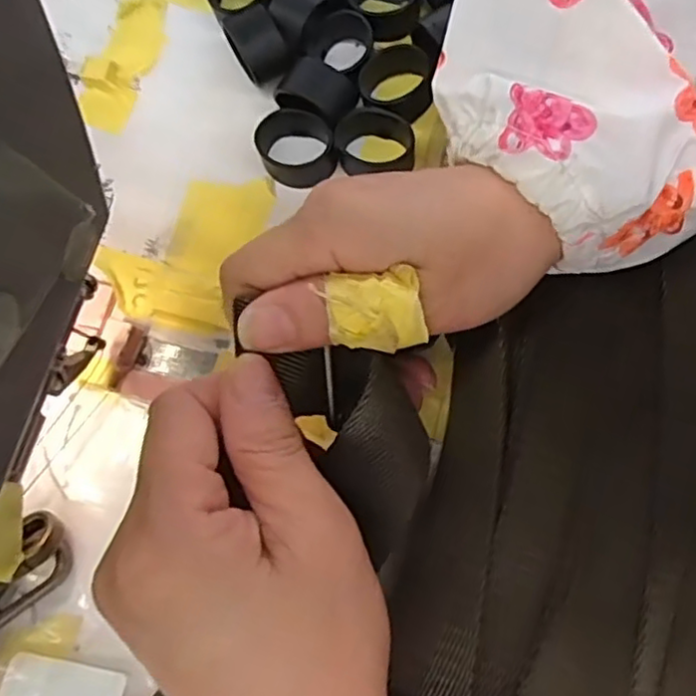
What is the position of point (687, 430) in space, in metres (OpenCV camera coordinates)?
(0.114, 0.028, 0.216)

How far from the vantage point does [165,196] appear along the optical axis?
10.91 inches

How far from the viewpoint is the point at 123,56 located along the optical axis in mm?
291

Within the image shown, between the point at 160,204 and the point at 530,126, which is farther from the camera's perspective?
the point at 160,204

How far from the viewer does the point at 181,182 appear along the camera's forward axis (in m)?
0.28

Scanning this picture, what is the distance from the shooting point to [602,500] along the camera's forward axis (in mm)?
215

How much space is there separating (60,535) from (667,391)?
0.21 meters

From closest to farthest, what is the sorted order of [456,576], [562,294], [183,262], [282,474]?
[282,474]
[456,576]
[562,294]
[183,262]

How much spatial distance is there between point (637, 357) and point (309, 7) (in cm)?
19.0

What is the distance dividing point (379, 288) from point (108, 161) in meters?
0.16

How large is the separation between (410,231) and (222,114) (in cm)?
14.0

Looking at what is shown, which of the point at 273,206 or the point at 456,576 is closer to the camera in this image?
the point at 456,576

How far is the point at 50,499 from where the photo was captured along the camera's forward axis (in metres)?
0.25

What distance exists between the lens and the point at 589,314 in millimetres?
227

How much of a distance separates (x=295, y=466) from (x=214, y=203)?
138 mm

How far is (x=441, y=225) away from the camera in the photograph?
18.3 centimetres

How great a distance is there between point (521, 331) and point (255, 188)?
12.4cm

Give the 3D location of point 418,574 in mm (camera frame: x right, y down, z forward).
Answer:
(22, 69, 209)

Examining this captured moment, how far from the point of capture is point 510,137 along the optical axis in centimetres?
19.4

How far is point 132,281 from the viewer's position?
0.27 metres

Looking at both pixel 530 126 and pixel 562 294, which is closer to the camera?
pixel 530 126

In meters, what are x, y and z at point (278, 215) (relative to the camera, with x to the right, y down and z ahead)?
(-0.028, -0.054, 0.268)

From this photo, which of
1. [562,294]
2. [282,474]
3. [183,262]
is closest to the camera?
[282,474]
